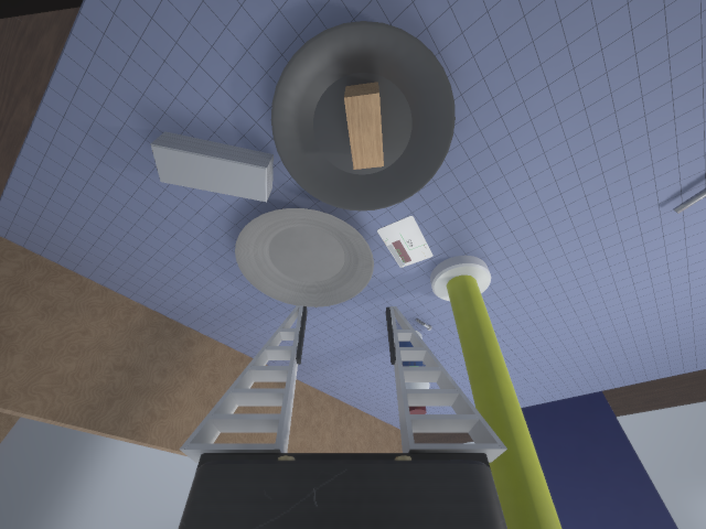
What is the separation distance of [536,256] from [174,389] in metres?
0.650

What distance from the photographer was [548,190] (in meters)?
0.375

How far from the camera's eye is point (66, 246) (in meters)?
0.465

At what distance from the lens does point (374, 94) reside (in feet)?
0.881

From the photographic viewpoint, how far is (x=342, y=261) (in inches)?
18.38

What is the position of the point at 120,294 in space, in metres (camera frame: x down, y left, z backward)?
(0.055, 0.420, -0.546)

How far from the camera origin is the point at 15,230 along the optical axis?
44.6 centimetres

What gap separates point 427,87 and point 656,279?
49.6 cm

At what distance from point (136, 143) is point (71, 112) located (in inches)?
2.50

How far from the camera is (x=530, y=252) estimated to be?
17.68 inches

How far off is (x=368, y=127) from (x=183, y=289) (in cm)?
43.3

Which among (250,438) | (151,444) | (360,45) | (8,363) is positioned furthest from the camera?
(250,438)

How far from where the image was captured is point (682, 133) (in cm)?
32.4

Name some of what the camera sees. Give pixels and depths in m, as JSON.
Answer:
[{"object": "card", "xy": [405, 241], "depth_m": 0.439}, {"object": "block", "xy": [364, 125], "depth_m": 0.287}, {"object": "plate", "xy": [323, 120], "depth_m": 0.320}]

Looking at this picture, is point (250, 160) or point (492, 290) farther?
point (492, 290)

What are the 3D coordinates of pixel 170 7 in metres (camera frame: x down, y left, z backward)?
(-0.223, 0.158, -0.261)

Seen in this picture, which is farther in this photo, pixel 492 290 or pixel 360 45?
pixel 492 290

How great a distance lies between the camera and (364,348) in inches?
25.90
